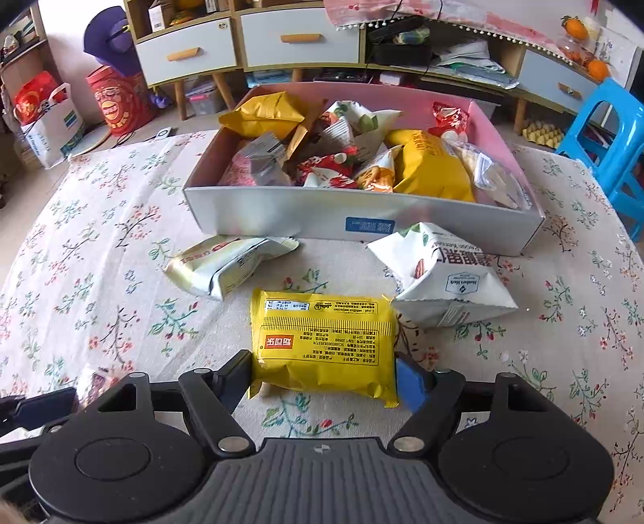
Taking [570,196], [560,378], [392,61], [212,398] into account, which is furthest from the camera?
[392,61]

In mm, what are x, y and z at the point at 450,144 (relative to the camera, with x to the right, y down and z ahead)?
(104, -115, 211)

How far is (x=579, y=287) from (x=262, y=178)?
0.268 meters

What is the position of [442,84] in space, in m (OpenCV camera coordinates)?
(0.391, -0.658, 0.765)

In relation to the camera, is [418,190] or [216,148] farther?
[216,148]

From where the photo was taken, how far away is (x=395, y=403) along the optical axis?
13.6 cm

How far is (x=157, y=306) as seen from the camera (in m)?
0.189

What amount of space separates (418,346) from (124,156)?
1.294 feet

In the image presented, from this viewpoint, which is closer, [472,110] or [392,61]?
[472,110]

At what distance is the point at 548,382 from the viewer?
14.8 centimetres

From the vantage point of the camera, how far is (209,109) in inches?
37.17

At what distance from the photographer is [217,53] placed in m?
0.707

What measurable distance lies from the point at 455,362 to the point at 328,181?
0.463 ft

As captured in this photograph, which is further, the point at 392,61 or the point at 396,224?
the point at 392,61

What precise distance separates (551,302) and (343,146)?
200 millimetres

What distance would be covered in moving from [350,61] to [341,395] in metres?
0.963

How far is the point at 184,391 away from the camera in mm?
79

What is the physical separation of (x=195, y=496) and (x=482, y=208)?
0.193 metres

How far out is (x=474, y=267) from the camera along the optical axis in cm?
14.3

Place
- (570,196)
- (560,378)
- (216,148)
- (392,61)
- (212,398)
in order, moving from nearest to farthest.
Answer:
(212,398), (560,378), (216,148), (570,196), (392,61)

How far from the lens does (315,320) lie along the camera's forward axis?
0.486 feet

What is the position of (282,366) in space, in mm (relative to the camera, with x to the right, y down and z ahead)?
(-19, 37, 132)

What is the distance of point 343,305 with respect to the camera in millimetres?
152
